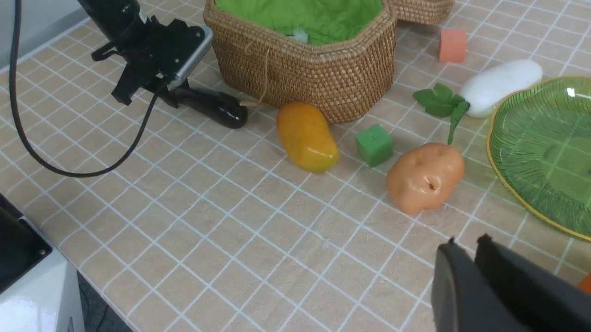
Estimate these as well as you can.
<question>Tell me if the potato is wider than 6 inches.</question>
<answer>no</answer>
